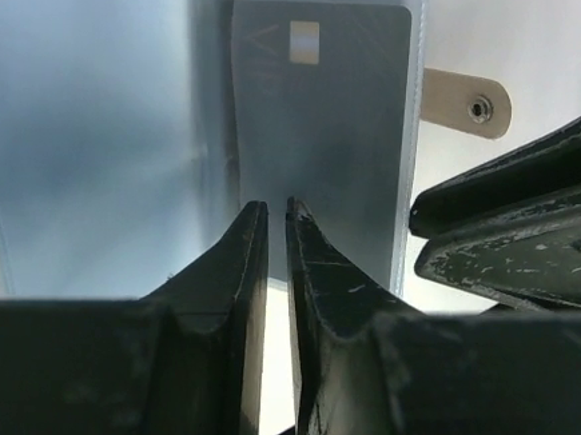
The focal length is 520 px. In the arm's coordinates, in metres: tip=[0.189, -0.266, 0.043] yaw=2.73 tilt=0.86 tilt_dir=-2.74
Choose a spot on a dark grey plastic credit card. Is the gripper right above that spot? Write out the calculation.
Dark grey plastic credit card: at (322, 126)
Going straight down, the gripper lands at: (241, 195)
Gap right in the image ≈ 0.011 m
Gap up in the image ≈ 0.025 m
Image right, in the arm's axes = (cos(yaw), sin(yaw)) = (cos(2.73), sin(2.73)) = (-0.916, 0.400)
Image up, in the arm's axes = (-sin(yaw), cos(yaw)) = (-0.400, -0.916)
Move = gap right × image right + gap up × image up = 0.011 × (-0.916, 0.400) + 0.025 × (-0.400, -0.916) = (-0.020, -0.019) m
New position = tip + move = (0.189, -0.266) + (-0.020, -0.019) = (0.169, -0.285) m
Distance to move = √((-0.020)² + (-0.019)²) = 0.028 m
Lined up (within 0.02 m)? 0.028 ≥ 0.02, so no
